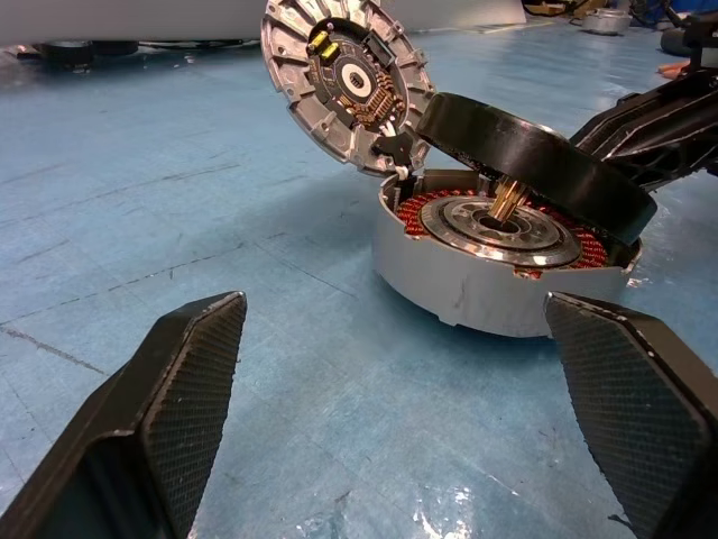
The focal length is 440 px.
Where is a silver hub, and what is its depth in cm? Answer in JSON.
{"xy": [530, 240], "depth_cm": 15.0}
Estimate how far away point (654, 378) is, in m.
0.066
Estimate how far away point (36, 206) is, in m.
0.225
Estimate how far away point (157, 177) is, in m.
0.256
